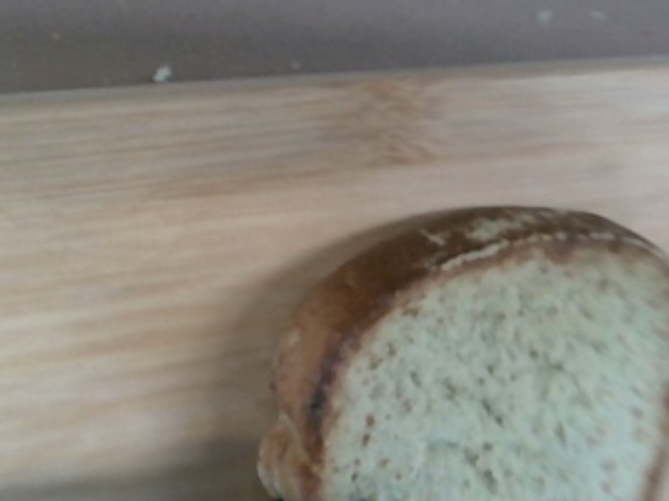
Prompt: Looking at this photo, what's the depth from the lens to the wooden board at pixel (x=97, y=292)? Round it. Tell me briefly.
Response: 15 cm or so.

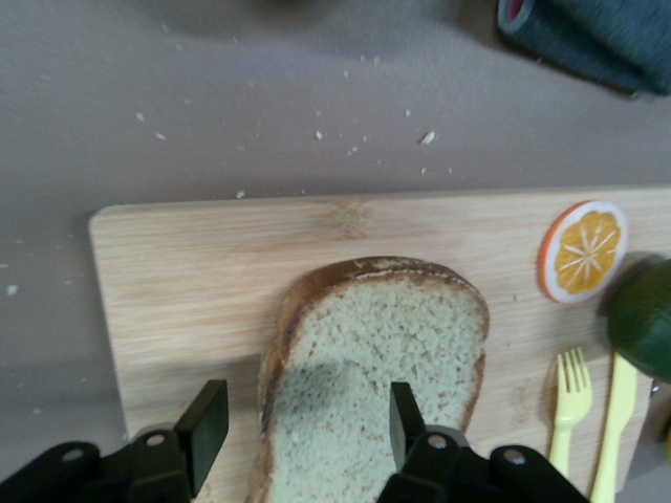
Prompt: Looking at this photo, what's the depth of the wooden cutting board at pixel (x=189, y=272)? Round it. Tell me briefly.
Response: 16 cm or so.

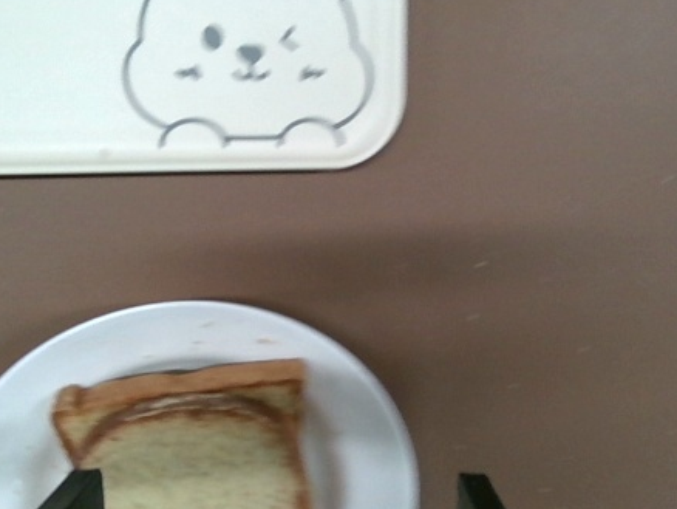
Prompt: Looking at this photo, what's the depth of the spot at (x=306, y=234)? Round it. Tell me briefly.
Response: 31 cm or so.

